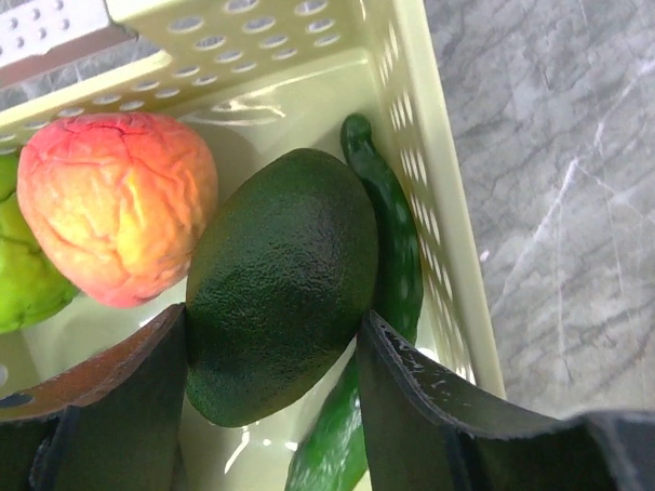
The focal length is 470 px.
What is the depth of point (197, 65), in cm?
14.4
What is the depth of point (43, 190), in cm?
13.5
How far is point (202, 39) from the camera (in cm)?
12.5
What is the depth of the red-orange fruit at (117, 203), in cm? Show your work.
Physical size: about 6.1 cm
Opposite edges: (117, 113), (117, 307)
Size in the image = 307 - 113 = 194 px
Depth = focal length * physical size / size in the image = 470 * 6.1 / 194 = 14.8 cm
